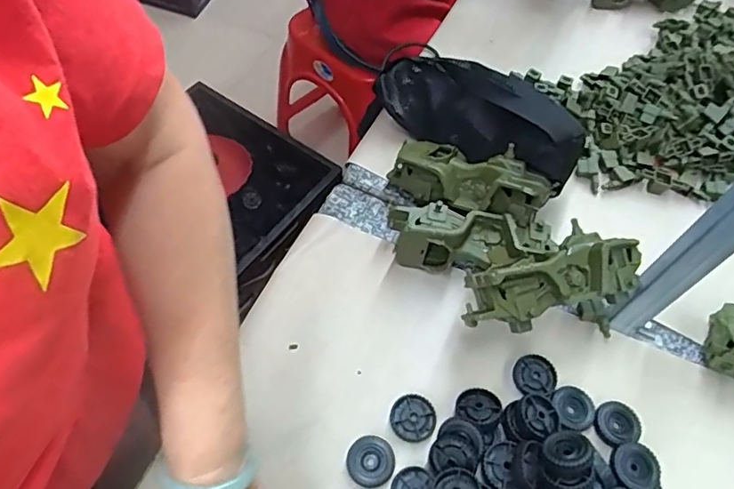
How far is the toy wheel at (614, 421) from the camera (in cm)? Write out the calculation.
Edge pixels: (593, 424), (641, 424)
Physical size ≈ 4.7 cm
Size in the image = 641 - 593 = 48 px
Focal length ≈ 550 px
Depth = focal length · physical size / size in the image = 550 · 4.7 / 48 = 53.9 cm
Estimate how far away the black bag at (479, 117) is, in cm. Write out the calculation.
Edge pixels: (380, 74), (582, 154)
Physical size ≈ 26.1 cm
Size in the image = √((582 - 380)² + (154 - 74)²) = 217 px
Depth = focal length · physical size / size in the image = 550 · 26.1 / 217 = 66.2 cm
